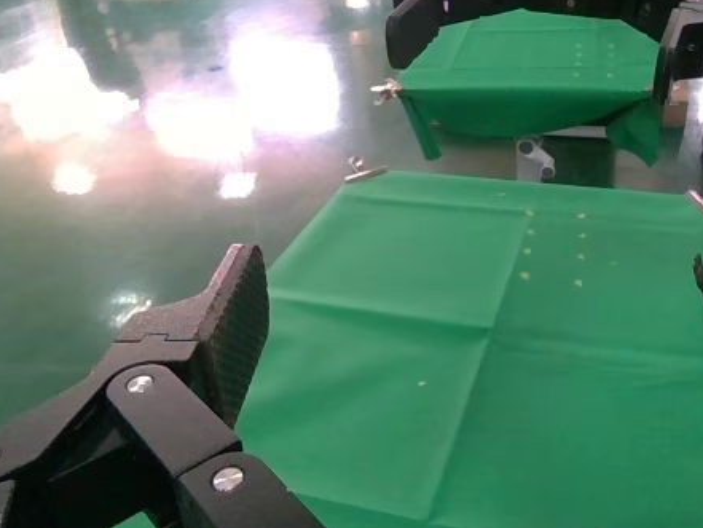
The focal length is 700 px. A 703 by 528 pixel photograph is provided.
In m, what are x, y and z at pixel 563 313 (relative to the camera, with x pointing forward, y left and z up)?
(0.835, -0.263, -0.061)

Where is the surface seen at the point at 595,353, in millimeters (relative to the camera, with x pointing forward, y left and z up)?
(775, -281, -103)

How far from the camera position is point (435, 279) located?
35.56 inches

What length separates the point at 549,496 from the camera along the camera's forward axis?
0.63 metres

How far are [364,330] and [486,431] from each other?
0.20 meters

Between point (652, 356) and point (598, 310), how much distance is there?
9.3 centimetres

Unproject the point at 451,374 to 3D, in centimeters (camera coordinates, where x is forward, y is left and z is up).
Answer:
(76.7, -11.3, -12.1)

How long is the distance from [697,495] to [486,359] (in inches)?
10.09

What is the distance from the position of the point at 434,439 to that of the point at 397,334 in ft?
0.52

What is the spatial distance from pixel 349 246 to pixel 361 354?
0.697 ft

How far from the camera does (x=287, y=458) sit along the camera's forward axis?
2.277 ft

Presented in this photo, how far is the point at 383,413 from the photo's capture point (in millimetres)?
727

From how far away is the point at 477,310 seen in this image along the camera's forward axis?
849 millimetres

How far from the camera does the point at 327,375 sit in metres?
0.78

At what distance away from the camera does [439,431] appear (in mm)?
704

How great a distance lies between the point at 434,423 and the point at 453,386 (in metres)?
0.06

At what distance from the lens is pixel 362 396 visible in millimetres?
751

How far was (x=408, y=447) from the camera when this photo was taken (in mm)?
693
